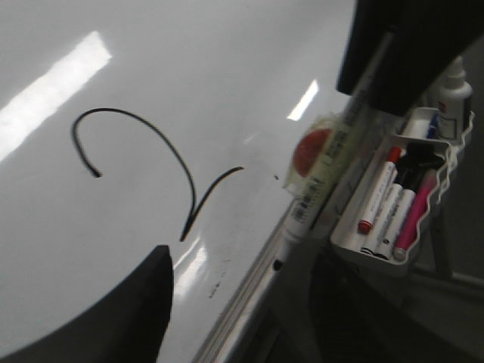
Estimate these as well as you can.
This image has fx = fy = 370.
Input: How far are the gripper fingertips from the small white tray seen at x=393, y=205?
A: 36.7 centimeters B: 54.0 centimeters C: 24.9 centimeters
Output: A
